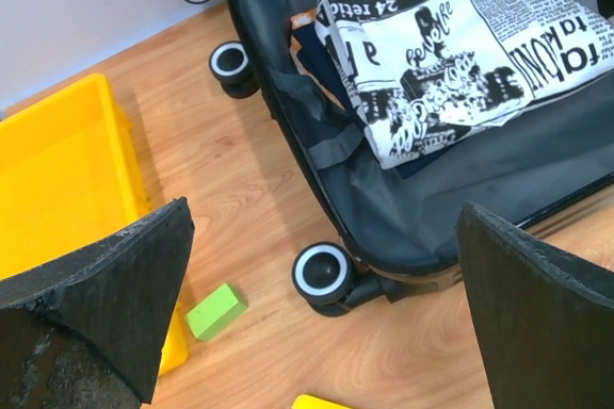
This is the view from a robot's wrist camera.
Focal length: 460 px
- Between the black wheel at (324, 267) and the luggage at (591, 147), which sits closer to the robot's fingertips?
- The black wheel.
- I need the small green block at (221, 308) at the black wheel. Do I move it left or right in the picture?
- Right.
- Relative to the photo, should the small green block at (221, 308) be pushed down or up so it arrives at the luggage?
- Up.
